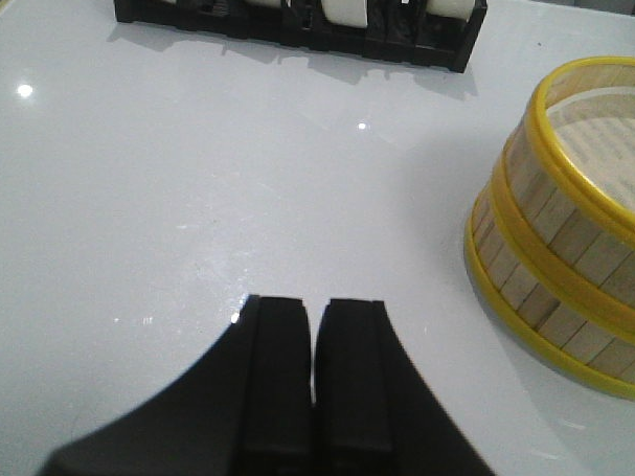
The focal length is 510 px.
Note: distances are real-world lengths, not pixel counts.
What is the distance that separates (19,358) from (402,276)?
25.9 centimetres

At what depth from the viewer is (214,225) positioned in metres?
0.398

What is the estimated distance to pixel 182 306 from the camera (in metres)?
0.349

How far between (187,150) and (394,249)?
200mm

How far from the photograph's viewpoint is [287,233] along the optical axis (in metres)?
0.402

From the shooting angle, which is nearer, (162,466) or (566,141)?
(162,466)

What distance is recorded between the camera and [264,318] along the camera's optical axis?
10.7cm

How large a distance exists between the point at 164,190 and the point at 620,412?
36.3 cm

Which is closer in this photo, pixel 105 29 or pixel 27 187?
pixel 27 187

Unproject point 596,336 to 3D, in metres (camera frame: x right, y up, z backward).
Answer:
(0.171, -0.060, -0.321)

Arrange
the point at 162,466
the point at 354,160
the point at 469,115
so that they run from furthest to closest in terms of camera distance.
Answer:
1. the point at 469,115
2. the point at 354,160
3. the point at 162,466

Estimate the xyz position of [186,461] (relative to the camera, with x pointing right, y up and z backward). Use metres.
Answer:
(-0.017, -0.028, -0.066)

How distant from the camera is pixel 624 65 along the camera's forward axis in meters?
0.392

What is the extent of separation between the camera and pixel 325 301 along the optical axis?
0.367m

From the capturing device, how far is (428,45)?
0.581 metres

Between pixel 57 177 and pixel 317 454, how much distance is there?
39.6 centimetres

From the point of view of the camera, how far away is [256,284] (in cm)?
36.9

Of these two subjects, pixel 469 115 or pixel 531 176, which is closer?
pixel 531 176

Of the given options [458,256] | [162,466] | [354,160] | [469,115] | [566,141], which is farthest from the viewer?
[469,115]

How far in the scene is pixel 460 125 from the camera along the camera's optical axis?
20.88 inches

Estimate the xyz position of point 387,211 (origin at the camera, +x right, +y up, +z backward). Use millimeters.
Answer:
(59, 22, -434)

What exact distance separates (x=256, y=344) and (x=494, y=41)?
2.205 feet

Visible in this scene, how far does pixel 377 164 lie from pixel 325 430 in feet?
1.341
